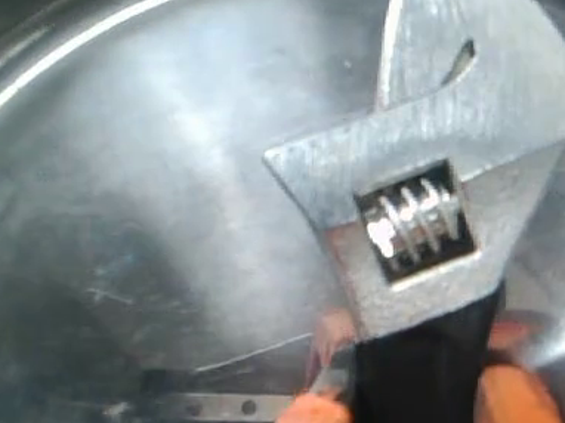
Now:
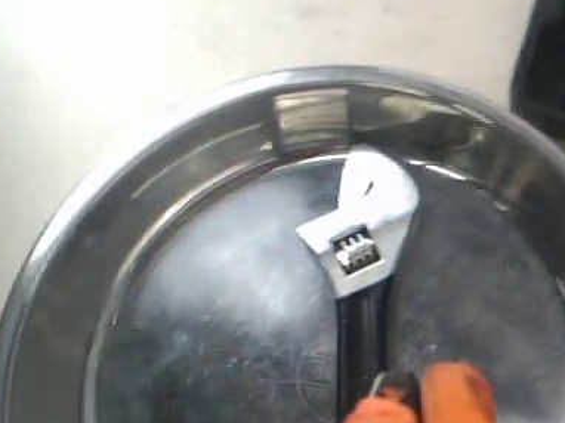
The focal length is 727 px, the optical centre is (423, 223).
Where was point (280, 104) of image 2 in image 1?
out of view
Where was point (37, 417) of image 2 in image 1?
out of view
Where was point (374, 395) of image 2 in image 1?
on the gripper
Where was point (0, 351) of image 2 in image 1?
out of view
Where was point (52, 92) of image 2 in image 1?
out of view
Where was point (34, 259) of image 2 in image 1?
out of view
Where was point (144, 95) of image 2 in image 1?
out of view
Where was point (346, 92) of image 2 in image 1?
out of view
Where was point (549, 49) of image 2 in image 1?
out of view
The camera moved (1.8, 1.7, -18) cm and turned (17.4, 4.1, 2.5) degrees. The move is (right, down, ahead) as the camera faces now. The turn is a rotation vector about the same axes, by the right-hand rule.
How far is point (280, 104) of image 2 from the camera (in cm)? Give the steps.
In image 1: out of view, so can't triangulate
Depth by eye ≈ 28.4 cm
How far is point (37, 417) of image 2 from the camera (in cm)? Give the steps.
In image 1: out of view, so can't triangulate
Depth by eye ≈ 26.1 cm
